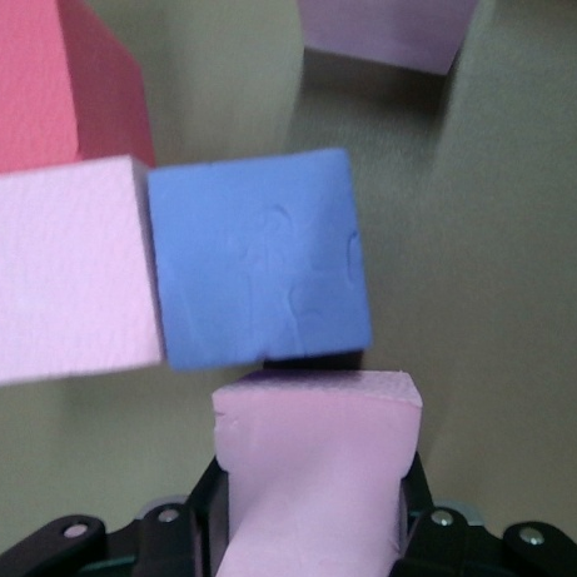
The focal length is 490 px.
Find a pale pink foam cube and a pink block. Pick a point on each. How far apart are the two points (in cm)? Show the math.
Pale pink foam cube: pixel (317, 444), depth ≈ 13.4 cm
Pink block: pixel (48, 253), depth ≈ 14.0 cm
Difference in the image plane ≈ 9.6 cm
Depth difference = 14.0 - 13.4 = 0.6 cm
Distance = √(difference in the image plane² + depth difference²) = √(9.6² + 0.6²) = 9.6 cm
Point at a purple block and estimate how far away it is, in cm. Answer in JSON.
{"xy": [412, 34], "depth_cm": 17.0}
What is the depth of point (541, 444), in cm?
19.7
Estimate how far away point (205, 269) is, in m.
0.142
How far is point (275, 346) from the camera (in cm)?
14.2
